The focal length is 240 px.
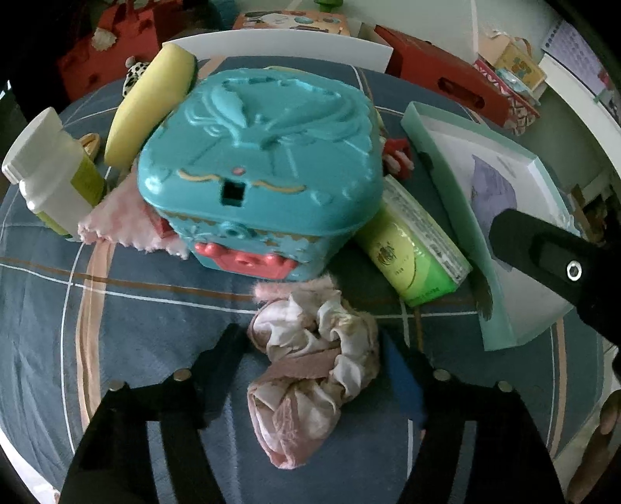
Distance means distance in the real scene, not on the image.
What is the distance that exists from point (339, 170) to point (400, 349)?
0.252ft

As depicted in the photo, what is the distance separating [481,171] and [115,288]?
12.11 inches

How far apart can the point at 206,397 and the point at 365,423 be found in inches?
3.48

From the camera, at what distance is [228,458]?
0.302 ft

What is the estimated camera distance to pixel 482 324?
13.5 centimetres

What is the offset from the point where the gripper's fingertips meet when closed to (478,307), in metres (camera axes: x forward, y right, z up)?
(0.009, 0.123, 0.005)

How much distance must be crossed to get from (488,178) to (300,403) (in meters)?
0.230

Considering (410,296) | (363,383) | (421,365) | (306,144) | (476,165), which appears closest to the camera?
(306,144)

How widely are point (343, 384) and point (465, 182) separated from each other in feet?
0.702

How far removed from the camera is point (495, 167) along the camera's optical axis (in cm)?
21.6

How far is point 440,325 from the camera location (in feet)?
0.443

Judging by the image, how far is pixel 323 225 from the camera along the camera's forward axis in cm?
6.1

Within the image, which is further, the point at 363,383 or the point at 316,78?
the point at 363,383

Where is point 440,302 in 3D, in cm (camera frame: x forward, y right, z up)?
(14.1, 8.8, -2.4)

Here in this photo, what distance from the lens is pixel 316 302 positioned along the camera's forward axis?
0.375 ft

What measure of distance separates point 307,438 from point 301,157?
107 millimetres

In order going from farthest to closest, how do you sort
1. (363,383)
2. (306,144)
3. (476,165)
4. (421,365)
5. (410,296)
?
1. (476,165)
2. (410,296)
3. (363,383)
4. (421,365)
5. (306,144)

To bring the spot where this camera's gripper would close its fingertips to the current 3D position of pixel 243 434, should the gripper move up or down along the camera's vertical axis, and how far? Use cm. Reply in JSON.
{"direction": "down", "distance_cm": 5.4}

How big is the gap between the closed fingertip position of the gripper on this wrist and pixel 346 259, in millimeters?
47

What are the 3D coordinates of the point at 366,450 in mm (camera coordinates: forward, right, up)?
(103, 32, -104)

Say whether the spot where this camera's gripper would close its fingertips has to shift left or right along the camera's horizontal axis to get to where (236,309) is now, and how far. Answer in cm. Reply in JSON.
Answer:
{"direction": "left", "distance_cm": 3.9}

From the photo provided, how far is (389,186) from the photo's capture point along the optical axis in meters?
0.107

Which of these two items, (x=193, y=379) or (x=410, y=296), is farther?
(x=410, y=296)

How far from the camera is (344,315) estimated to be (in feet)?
0.359

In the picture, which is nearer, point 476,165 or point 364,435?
point 364,435

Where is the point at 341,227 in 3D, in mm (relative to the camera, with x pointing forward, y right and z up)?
(63, 9, 10)

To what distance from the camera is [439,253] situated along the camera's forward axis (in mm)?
98
